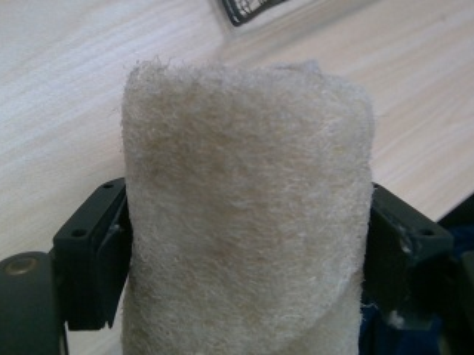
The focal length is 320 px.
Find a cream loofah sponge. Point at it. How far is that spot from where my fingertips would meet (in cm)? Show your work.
Where the fingertips would meet: at (233, 199), depth ~ 11.4 cm
Cream loofah sponge: at (248, 139), depth ~ 6.2 cm
Ahead = object depth - fingertip depth = 6.2 - 11.4 = -5.2 cm
Right of the fingertips ~ -0.1 cm
Down from the fingertips ~ -1.5 cm
Total distance = sqrt(ahead**2 + right**2 + down**2) = sqrt((-5.2)**2 + (-0.1)**2 + (-1.5)**2) = 5.4 cm
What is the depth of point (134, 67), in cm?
17.4
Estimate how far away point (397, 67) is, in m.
0.239
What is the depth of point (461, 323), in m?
0.061
